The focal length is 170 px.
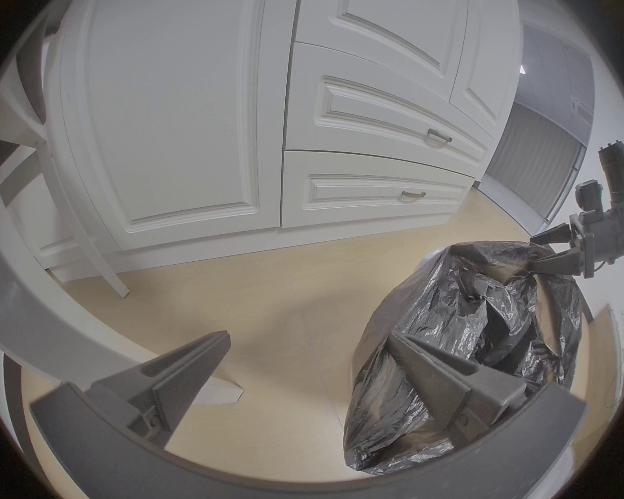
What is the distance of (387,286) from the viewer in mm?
437

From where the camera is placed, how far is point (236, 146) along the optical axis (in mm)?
252

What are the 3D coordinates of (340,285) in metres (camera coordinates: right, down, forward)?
(0.070, 0.088, 0.419)

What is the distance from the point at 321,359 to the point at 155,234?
0.429 metres

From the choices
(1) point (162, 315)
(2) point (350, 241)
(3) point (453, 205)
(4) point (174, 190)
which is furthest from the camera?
(3) point (453, 205)

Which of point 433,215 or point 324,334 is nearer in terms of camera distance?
point 324,334

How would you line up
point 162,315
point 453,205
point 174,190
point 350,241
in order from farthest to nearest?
point 453,205
point 350,241
point 162,315
point 174,190

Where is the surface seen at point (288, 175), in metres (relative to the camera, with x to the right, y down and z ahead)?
(-0.046, -0.144, 0.325)

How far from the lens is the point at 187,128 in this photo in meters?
0.199

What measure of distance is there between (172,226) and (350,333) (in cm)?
43.5

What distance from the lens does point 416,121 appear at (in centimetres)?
30.7

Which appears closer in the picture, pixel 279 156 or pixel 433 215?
pixel 279 156

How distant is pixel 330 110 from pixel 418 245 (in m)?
0.528

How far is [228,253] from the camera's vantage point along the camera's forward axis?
42.2cm

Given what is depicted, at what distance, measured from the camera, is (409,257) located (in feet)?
1.718

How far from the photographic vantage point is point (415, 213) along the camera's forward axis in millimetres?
558

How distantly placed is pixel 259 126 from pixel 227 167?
0.090 meters

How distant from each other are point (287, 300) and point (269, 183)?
24.9 centimetres

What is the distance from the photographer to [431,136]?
0.343 metres

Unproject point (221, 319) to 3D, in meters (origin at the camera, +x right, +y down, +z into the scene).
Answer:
(-0.185, 0.144, 0.319)

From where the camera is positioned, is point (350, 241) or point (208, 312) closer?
point (208, 312)

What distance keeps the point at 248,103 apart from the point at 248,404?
1.581 feet

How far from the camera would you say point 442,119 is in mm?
315
